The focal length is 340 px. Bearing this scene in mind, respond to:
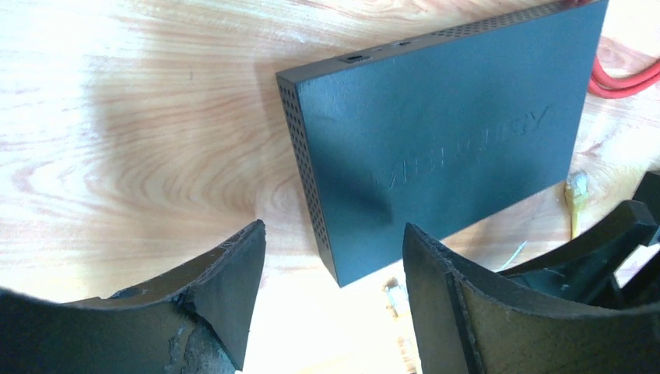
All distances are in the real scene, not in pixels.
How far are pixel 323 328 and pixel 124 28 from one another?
181 millimetres

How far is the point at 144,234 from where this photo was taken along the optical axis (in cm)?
13.7

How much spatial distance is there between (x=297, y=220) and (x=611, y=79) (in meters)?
0.22

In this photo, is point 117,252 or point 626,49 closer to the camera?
point 117,252

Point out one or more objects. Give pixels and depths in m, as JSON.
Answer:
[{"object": "black network switch", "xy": [444, 140], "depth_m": 0.150}]

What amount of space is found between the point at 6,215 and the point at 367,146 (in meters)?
0.13

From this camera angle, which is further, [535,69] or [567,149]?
[567,149]

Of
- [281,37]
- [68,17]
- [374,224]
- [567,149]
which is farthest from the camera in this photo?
[567,149]

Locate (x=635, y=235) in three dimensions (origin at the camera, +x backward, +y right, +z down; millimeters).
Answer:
(-177, 160, 24)

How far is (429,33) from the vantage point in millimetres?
153

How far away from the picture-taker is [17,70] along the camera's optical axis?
0.328 feet

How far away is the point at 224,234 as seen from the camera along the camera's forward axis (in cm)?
15.2

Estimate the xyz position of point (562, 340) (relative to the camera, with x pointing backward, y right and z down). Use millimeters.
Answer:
(-50, 34, 22)

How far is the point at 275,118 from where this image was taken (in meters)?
0.14

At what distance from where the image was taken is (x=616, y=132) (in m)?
0.26

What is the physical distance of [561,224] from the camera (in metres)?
0.28

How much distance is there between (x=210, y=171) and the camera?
13.7cm

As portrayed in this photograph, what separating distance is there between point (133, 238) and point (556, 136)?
21.6cm
